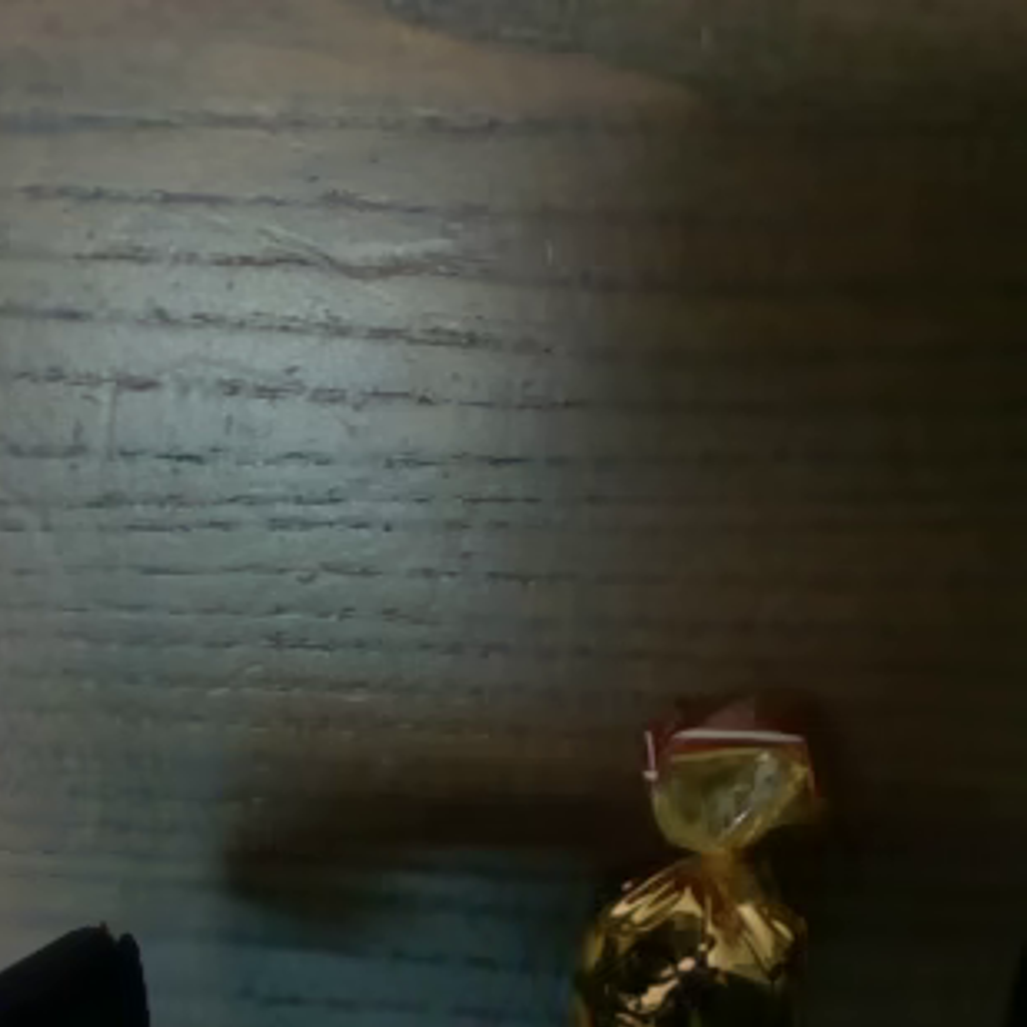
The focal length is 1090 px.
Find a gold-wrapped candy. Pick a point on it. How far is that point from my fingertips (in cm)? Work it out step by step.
Where the fingertips would meet: at (592, 943), depth: about 9.9 cm
Gold-wrapped candy: at (696, 942), depth: about 9.7 cm
Ahead = object depth - fingertip depth = 9.7 - 9.9 = -0.2 cm
Right of the fingertips: about 0.9 cm
Down from the fingertips: about -0.1 cm
Straight-line distance = sqrt(ahead^2 + right^2 + down^2) = sqrt((-0.2)^2 + 0.9^2 + (-0.1)^2) = 0.9 cm
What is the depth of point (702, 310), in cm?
9.9
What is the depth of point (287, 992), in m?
0.113
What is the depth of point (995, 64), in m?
0.094
